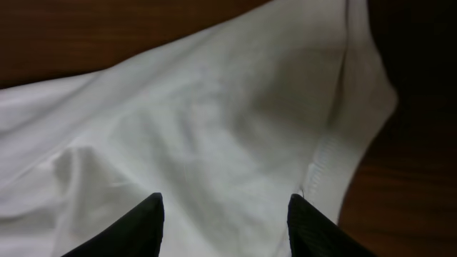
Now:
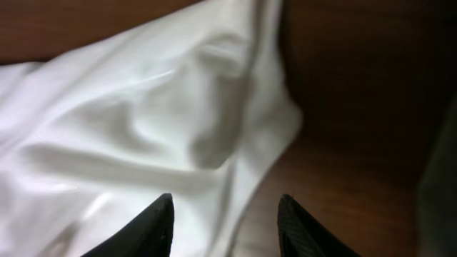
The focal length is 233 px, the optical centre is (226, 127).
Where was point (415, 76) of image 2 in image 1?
out of view
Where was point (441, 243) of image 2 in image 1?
out of view
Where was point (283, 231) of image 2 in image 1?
on the gripper
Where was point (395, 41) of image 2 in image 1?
out of view
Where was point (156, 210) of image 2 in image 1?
on the gripper
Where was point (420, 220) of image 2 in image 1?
out of view
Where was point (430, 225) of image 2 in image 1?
out of view
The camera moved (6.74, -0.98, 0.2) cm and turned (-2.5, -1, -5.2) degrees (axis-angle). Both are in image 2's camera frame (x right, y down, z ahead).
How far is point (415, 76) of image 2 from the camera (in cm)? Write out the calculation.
Match in image 1: out of view, so can't triangulate
Depth by eye ~ 11.5 cm
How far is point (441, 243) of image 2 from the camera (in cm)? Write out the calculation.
Match in image 1: out of view, so can't triangulate
Depth by eye ~ 10.9 cm
